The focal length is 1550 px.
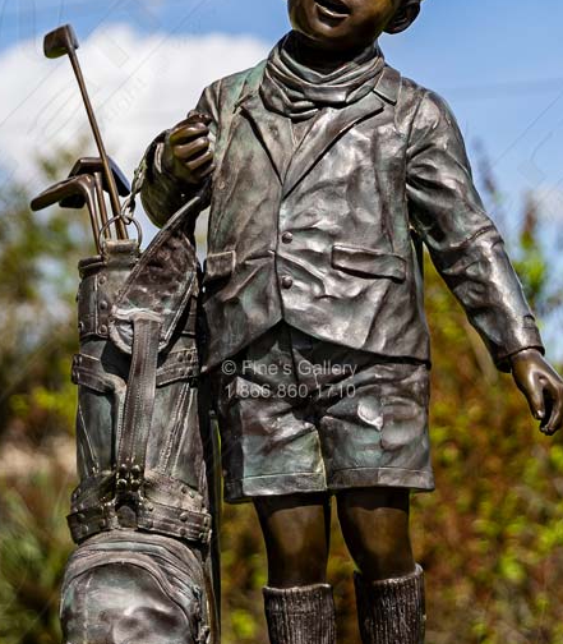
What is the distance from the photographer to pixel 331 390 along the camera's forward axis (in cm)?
384

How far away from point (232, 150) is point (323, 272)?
1.44 feet

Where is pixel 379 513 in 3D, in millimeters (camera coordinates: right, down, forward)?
(245, 476, 3850)

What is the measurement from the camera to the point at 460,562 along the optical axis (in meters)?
9.40

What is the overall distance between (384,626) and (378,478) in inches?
15.8

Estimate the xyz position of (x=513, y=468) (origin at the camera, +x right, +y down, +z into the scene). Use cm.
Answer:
(141, 89, 937)

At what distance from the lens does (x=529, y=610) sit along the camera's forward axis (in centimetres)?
882

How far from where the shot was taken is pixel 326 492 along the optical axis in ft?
12.8

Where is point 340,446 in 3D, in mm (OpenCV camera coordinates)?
(145, 308, 3825)

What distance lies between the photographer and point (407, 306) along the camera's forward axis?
12.9 ft

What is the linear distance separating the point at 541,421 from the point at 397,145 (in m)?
0.79

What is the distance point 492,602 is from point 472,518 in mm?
627

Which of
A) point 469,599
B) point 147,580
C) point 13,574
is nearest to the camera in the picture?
point 147,580

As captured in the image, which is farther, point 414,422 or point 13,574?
point 13,574

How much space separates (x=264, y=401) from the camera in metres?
3.87

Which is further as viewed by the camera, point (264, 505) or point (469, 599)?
point (469, 599)

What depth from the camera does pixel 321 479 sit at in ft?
12.6

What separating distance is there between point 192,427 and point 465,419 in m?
5.72

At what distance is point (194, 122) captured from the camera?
399 cm

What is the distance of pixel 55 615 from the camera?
10968mm

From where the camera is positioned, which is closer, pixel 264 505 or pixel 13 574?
pixel 264 505

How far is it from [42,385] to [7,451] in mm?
1892

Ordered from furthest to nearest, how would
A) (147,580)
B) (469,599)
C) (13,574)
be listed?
1. (13,574)
2. (469,599)
3. (147,580)
